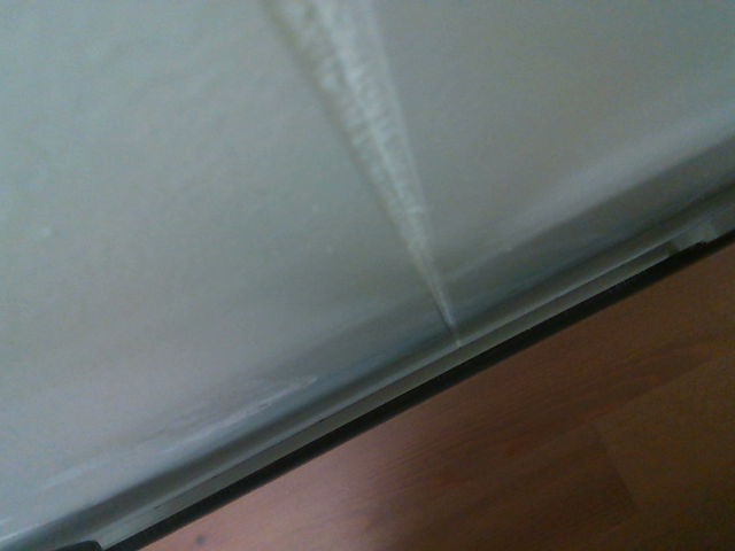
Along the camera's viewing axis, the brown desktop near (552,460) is 13.0in out.
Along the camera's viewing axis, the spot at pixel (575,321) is 13.4in out.
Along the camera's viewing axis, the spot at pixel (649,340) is 13.2in out.
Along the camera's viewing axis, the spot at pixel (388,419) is 13.6in out.
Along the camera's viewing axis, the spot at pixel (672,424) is 12.8in out.
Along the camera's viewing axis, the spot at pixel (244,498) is 13.7in out.
